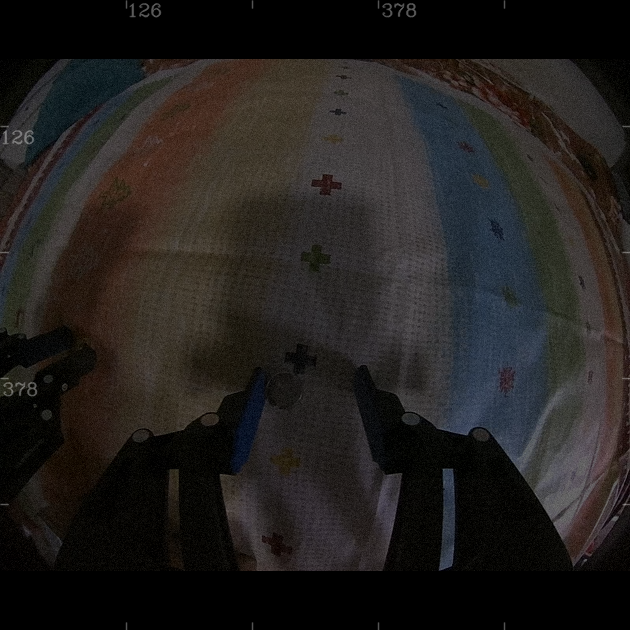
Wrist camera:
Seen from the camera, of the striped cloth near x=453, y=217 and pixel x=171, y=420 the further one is the striped cloth near x=453, y=217.
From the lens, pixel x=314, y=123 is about 16.5 cm away.
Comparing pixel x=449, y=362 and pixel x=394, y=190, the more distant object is pixel x=394, y=190.
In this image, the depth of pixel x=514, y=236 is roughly 15.0 cm.
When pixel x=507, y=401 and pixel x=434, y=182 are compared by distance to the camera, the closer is pixel x=507, y=401.
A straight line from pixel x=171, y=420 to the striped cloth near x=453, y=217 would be 22.5 cm long.
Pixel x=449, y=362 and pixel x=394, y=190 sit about 11.9 cm from each other.
